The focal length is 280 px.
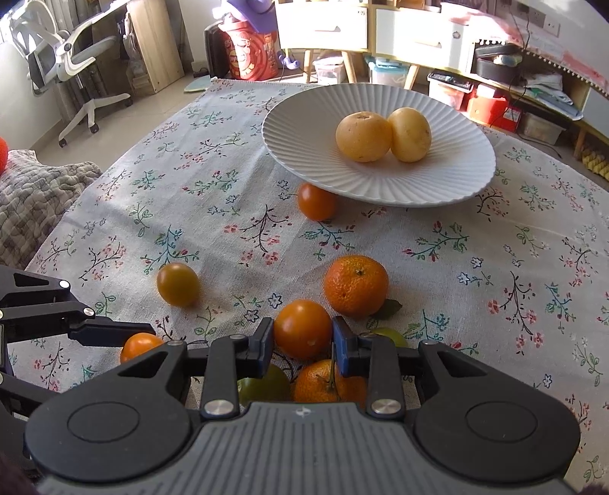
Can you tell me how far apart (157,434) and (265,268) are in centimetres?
15.2

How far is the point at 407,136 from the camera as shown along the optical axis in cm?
21.2

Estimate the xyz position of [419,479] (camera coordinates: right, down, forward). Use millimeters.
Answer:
(20, 38, 34)

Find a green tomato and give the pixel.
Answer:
(264,384)

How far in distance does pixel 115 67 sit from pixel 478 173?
6.892 ft

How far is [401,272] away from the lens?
0.599ft

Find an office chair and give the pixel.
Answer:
(72,64)

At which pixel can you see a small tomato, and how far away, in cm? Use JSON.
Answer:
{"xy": [316, 201], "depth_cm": 20.4}

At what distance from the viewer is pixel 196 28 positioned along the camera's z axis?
1206 millimetres

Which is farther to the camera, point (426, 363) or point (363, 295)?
point (363, 295)

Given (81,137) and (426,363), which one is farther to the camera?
(81,137)

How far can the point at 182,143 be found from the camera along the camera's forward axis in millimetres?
301

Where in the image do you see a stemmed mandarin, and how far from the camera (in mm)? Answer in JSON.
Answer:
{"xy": [323, 380], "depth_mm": 115}

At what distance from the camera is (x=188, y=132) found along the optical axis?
314 millimetres

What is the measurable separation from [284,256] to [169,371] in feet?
0.441

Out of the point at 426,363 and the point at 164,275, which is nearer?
the point at 426,363

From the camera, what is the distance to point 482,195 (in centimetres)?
21.7

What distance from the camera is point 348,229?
20.9cm

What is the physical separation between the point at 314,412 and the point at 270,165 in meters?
0.233

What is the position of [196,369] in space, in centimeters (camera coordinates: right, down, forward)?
(-3.5, 3.7, 8.6)

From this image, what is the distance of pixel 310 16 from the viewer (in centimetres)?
80.8
